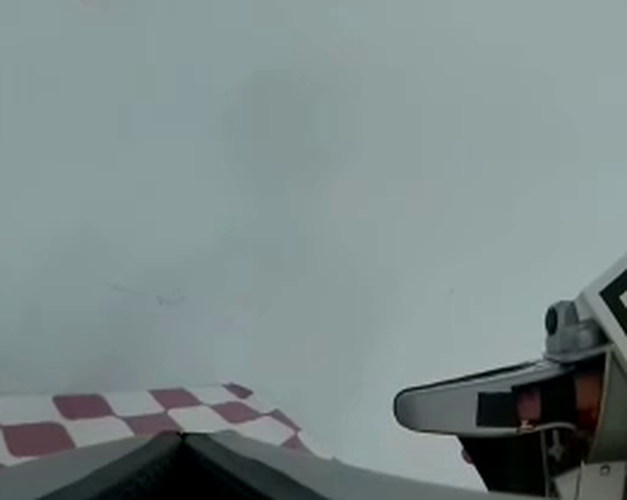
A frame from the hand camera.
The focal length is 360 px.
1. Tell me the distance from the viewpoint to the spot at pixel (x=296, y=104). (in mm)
758 millimeters
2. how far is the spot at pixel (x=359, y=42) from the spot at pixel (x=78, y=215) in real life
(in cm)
73.7 centimeters
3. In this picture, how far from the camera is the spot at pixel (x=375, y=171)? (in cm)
79.1 centimeters
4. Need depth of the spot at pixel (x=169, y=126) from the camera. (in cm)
70.4 centimeters
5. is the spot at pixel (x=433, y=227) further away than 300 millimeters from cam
yes
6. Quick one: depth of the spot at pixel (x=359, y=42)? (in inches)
30.9 inches
